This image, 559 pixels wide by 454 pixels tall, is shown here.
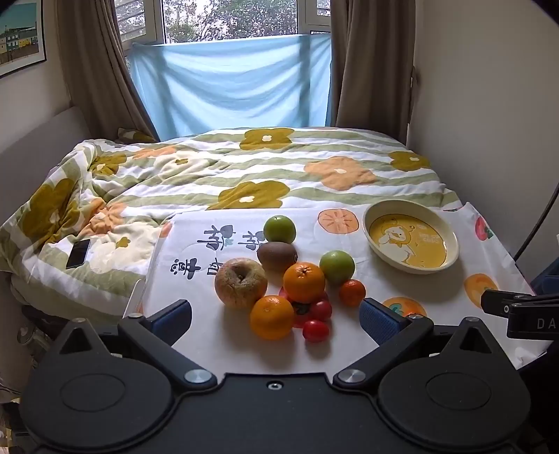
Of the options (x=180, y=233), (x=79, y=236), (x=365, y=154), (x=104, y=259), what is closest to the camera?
(x=180, y=233)

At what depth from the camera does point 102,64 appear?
42.62 inches

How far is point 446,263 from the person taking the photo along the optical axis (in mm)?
380

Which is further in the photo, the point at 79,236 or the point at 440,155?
the point at 440,155

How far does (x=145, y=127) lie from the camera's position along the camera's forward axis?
1.513m

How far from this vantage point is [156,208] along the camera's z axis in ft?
2.981

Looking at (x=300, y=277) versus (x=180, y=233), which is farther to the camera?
(x=180, y=233)

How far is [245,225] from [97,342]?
44.9 centimetres

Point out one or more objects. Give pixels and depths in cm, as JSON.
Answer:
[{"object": "kiwi", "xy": [277, 255], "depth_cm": 40.8}, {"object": "small mandarin", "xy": [352, 292], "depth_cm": 35.3}, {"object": "flowered quilt", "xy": [245, 168], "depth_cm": 108.2}, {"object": "phone", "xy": [78, 253], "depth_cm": 72.0}, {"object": "empty yellow-and-cream plate", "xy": [411, 242], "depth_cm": 45.4}, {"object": "wrinkled apple", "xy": [240, 287], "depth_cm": 33.3}]

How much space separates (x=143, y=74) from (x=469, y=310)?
6.485 ft

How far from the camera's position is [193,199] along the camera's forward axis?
3.060 feet

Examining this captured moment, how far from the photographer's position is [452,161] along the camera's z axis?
105.7 cm

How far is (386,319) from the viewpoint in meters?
0.113

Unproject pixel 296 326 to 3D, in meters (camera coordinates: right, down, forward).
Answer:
(0.030, 0.116, 0.348)

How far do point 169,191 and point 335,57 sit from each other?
123.8cm

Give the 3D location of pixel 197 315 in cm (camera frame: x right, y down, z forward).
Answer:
(-11.4, 10.7, 36.3)

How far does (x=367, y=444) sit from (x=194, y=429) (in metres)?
0.036

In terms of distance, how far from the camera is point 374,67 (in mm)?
1227
